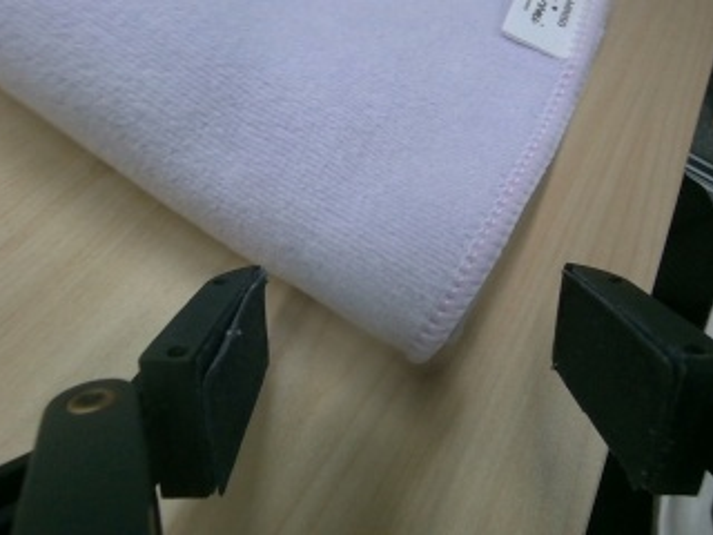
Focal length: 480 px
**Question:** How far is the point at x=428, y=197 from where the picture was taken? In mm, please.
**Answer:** 118 millimeters.

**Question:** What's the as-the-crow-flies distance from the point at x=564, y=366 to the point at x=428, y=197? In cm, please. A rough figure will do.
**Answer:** 5 centimeters.

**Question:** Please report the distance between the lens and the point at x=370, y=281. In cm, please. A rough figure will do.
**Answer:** 11 centimeters.

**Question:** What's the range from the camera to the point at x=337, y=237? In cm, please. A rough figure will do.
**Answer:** 11 centimeters.

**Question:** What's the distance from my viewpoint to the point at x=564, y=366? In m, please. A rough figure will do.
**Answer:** 0.09 meters.

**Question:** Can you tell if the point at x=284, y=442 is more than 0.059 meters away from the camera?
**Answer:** Yes.

